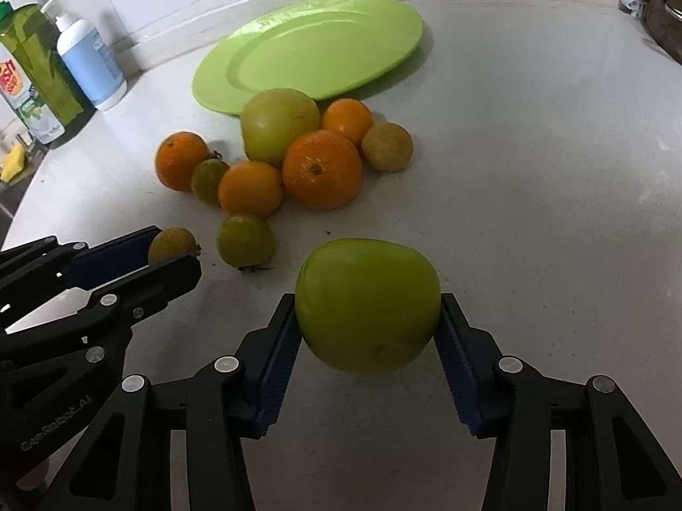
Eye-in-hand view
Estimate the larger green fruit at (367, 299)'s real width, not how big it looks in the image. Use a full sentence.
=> The larger green fruit at (367, 299) has a width of 4.4 cm.
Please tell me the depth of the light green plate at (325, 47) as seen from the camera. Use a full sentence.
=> The light green plate at (325, 47) is at a depth of 28.0 cm.
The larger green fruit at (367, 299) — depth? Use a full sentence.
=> The depth of the larger green fruit at (367, 299) is 9.0 cm.
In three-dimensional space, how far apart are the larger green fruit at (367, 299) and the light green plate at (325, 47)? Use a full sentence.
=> The 3D distance between the larger green fruit at (367, 299) and the light green plate at (325, 47) comes to 26.2 cm.
